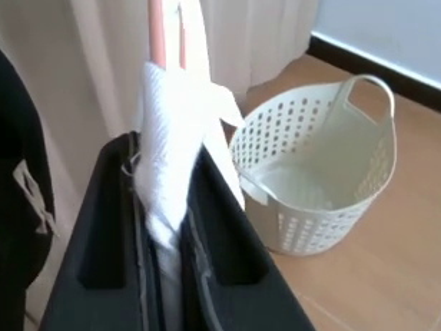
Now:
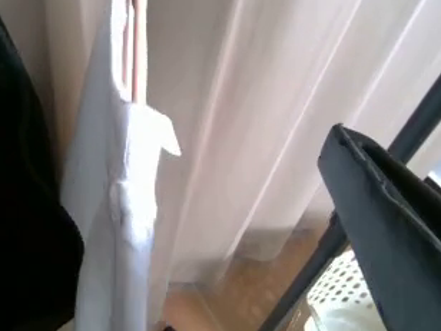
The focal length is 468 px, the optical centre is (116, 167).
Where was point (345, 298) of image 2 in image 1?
[273, 152]
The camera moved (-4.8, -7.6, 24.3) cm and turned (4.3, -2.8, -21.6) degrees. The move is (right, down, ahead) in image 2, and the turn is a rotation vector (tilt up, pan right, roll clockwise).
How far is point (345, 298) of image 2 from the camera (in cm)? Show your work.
In image 1: (273, 152)
Lens distortion: small
With the camera's turn undone = (273, 152) rotated by (-4.3, 2.8, 21.6) degrees = (287, 251)
Disparity in x = 287 − 345 = -58 px
Pixels from centre = 287 − 116 = 171 px
Depth = (focal length × move right − pixels from centre × move ahead) / disparity = (468 × (-4.8) − 171 × 24.3) / (-58) = (-2246.4 − 4155.3) / (-58) = -6401.7 / (-58) = 110.4 cm
